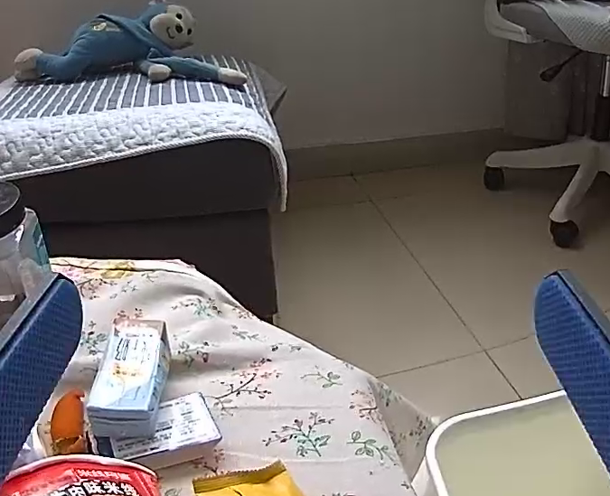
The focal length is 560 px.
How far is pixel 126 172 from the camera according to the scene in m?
0.73

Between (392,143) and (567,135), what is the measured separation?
0.52m

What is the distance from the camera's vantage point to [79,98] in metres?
0.84

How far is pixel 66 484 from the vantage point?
0.31m

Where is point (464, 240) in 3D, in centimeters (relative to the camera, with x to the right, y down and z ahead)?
(34.7, -0.8, 118.7)

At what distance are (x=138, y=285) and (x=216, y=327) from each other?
10.2 cm

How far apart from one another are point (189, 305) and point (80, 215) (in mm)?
284

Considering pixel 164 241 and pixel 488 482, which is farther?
pixel 164 241

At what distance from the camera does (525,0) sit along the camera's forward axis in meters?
1.15

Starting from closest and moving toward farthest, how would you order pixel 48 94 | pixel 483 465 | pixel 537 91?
pixel 483 465 → pixel 48 94 → pixel 537 91

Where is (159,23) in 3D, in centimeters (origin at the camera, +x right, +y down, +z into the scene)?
(-28.3, -42.2, 98.2)

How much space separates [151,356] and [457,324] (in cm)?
63.9

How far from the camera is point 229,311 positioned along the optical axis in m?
0.62

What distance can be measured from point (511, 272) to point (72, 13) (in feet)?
3.78

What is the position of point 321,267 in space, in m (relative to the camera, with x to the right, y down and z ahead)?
(0.033, 0.041, 1.135)

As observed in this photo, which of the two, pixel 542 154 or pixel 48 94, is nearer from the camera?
pixel 48 94

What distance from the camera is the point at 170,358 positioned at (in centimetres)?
49.9

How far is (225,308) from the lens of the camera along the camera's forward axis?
0.62m

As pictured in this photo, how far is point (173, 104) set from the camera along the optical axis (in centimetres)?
79.5

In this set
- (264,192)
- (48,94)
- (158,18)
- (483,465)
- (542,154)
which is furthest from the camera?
(542,154)

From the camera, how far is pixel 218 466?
409mm

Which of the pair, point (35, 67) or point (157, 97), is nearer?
point (157, 97)

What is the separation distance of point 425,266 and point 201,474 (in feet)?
2.62
